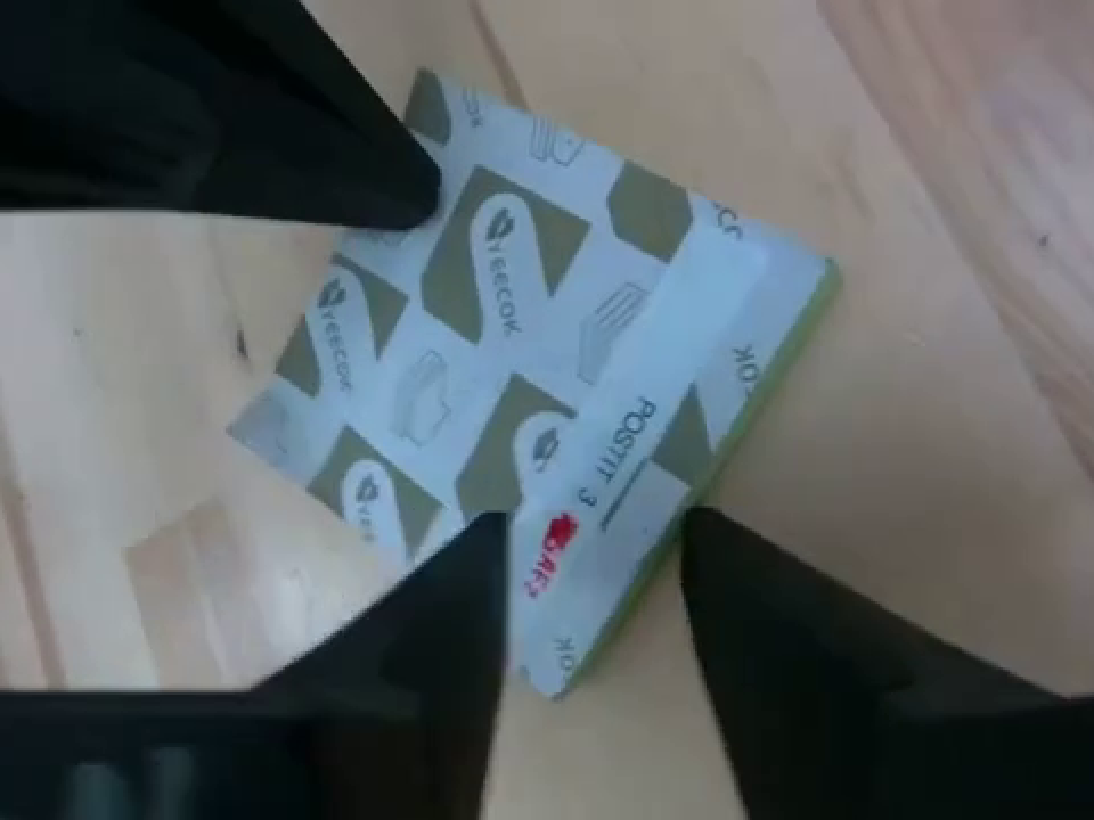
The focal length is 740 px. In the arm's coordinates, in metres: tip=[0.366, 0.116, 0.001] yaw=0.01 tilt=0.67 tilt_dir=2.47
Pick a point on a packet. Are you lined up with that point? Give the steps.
Packet: pixel (525, 388)
Where the gripper would land, going straight down: (600, 536)
Offset right in the picture ≈ -0.012 m
Offset up in the picture ≈ 0.023 m
Picture right, in the arm's axes = (cos(yaw), sin(yaw)) = (cos(0.01), sin(0.01)) = (1.000, 0.010)
Picture up, in the arm's axes = (-sin(yaw), cos(yaw)) = (-0.010, 1.000)
Move = offset right × picture right + offset up × picture up = -0.012 × (1.000, 0.010) + 0.023 × (-0.010, 1.000) = (-0.012, 0.023) m
New position = tip + move = (0.366, 0.116) + (-0.012, 0.023) = (0.354, 0.139) m
Length of the move = √((-0.012)² + 0.023²) = 0.026 m
Lined up (within 0.02 m)? 0.026 ≥ 0.02, so no
